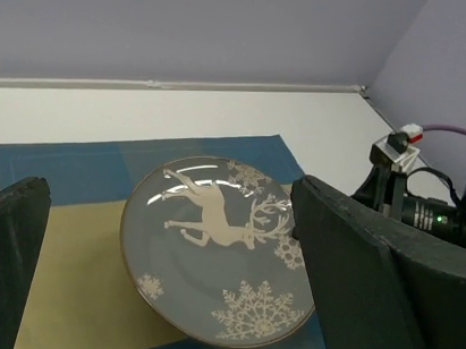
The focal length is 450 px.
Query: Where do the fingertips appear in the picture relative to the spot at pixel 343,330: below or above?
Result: Above.
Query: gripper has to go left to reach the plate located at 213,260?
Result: Nope.
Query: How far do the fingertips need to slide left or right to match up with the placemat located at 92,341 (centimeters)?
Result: Left 9.0 cm.
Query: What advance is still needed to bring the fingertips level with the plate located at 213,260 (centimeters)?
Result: 10.1 cm.
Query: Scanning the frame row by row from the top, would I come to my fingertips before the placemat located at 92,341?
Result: Yep.
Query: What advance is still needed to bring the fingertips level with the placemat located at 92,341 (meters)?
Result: 0.035 m.
